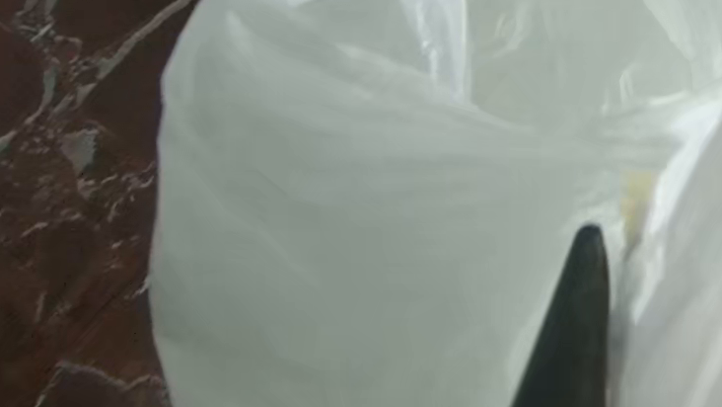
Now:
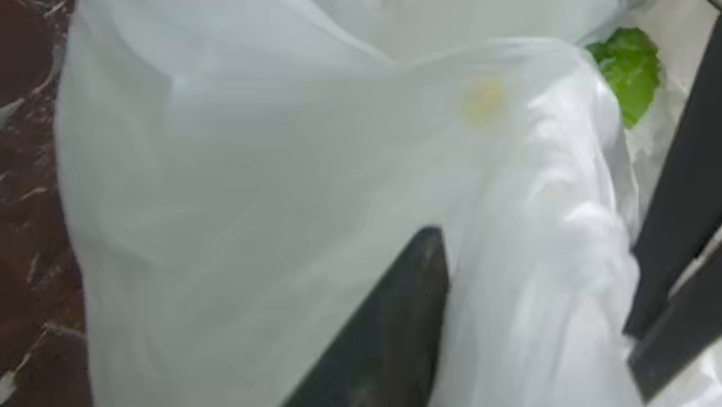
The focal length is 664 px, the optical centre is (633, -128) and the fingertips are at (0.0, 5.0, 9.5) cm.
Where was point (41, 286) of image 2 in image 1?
[51, 325]
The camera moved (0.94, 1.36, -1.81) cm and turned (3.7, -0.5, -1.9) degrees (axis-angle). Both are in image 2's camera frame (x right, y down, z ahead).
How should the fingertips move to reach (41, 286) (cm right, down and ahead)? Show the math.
Same point in image 1: (51, 325)
Lens distortion: small
Without the rotation = (51, 325) rotated by (-3.7, 0.5, 1.9) degrees = (18, 366)
Shift in y = 366 - 286 = 80 px
Pixels from centre = 366 - (-128) = 494 px
Depth = (focal length * move down - pixels from centre * move ahead) / shift = (664 * 1.36 - 494 * (-1.81)) / 80 = (903.04 - (-894.14)) / 80 = 1797.18 / 80 = 22.5 cm
Right of the camera ≈ -20.1 cm
Down from the camera ≈ 13.2 cm
From the fingertips = (right, down, depth) - fingertips = (-20.1, 13.2, 22.5) - (0.0, 5.0, 9.5) = (-20.1, 8.2, 13.0) cm
Would the fingertips close on that exact spot? no
